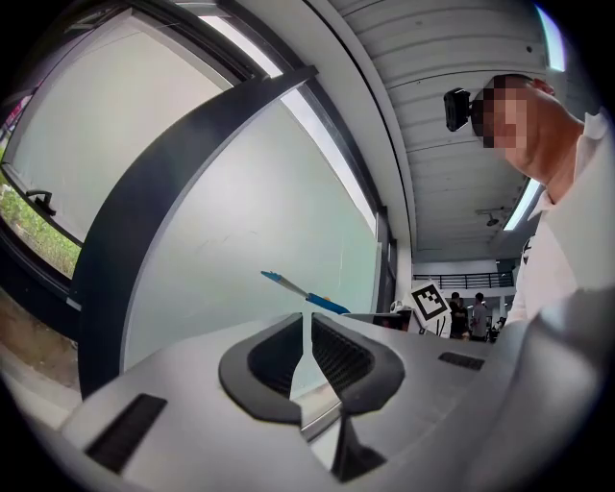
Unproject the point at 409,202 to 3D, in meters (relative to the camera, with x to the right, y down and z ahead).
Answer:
(1.408, -0.558, 1.680)

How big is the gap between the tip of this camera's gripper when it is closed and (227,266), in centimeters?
32.7

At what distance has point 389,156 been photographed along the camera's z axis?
3.783 ft

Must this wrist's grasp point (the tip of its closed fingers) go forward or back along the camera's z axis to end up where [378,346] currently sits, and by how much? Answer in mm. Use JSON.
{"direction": "back", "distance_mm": 52}

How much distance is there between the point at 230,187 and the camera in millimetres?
373

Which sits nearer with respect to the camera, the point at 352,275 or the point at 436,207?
the point at 352,275

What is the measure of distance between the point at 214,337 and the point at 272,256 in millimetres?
417

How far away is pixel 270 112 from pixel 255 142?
0.22 meters

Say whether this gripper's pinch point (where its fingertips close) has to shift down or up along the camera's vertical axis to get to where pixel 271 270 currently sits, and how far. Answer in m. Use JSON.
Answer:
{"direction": "down", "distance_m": 0.036}

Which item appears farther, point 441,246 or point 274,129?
point 441,246

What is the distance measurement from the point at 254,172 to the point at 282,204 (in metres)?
0.15

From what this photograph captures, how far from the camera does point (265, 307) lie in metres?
0.43

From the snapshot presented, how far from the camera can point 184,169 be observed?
225 millimetres

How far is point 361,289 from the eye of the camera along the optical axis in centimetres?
111.3

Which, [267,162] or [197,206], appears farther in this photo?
[267,162]

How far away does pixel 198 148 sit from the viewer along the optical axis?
225 mm

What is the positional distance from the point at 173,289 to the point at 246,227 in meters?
0.25

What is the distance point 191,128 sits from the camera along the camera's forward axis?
191 millimetres

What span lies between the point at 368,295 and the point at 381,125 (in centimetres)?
151.2

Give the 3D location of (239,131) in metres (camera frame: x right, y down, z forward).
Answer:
(-0.205, -0.350, 0.362)

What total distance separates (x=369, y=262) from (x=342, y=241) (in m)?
0.60

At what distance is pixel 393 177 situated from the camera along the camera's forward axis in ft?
4.43

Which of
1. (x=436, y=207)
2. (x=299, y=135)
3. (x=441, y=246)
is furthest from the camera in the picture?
(x=441, y=246)

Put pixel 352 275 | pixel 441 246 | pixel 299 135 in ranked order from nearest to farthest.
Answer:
1. pixel 299 135
2. pixel 352 275
3. pixel 441 246

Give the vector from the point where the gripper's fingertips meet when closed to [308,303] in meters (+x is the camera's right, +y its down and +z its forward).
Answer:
(0.006, 0.204, 0.488)

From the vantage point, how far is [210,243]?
0.33m

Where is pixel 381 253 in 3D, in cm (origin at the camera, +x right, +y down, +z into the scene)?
(86.0, 11.0, 152.5)
